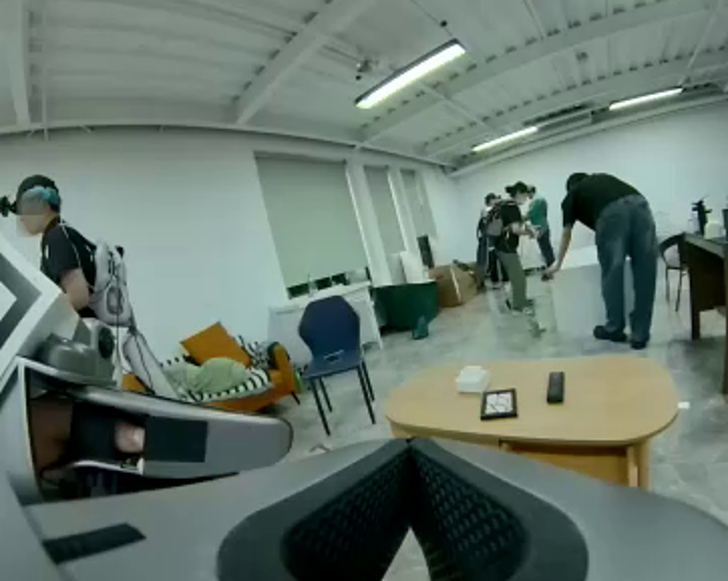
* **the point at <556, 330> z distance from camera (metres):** 2.34
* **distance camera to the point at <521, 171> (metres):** 4.90
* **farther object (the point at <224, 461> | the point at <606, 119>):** point at <606, 119>
